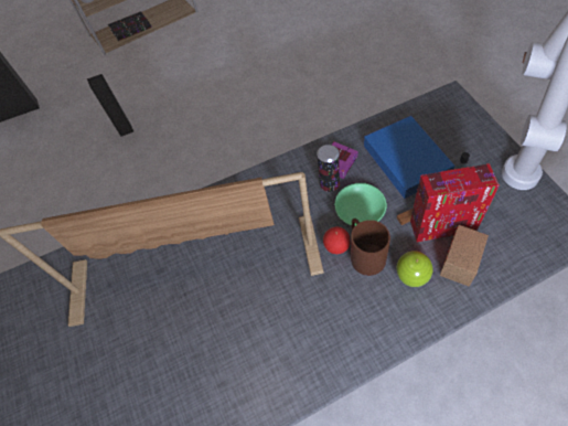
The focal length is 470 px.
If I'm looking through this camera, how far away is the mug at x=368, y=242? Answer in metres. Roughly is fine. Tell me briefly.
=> Around 1.11 m.
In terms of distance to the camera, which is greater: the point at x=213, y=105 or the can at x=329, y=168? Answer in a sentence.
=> My answer is the point at x=213, y=105.
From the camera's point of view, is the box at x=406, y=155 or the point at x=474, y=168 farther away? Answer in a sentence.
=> The box at x=406, y=155 is the more distant one.
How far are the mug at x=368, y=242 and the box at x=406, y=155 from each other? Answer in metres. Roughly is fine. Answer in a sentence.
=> I get 0.27 m.
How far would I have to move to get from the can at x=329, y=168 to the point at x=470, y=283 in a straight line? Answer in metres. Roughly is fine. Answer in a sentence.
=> The distance is about 0.43 m.
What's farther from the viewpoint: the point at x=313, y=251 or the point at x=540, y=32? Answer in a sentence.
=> The point at x=540, y=32 is deeper.
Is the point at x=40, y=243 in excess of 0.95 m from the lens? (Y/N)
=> Y
